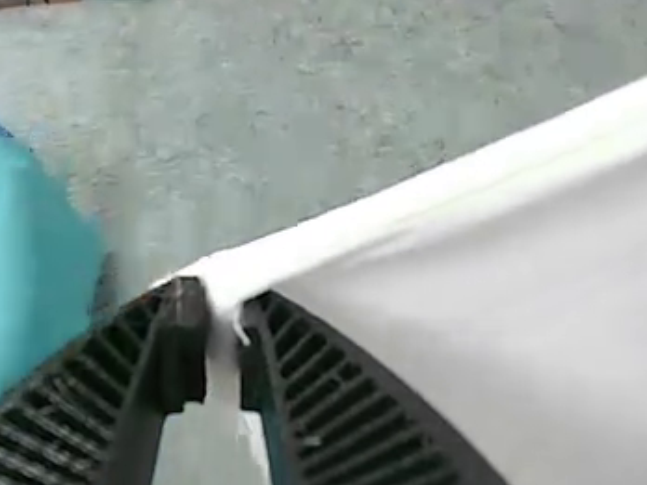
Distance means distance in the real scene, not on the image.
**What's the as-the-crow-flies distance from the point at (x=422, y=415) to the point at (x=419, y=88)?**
0.339 m

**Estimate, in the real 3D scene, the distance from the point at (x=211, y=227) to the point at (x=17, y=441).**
0.289 m

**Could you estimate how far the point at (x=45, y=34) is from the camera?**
0.484 m

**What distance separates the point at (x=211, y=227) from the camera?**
0.380 m

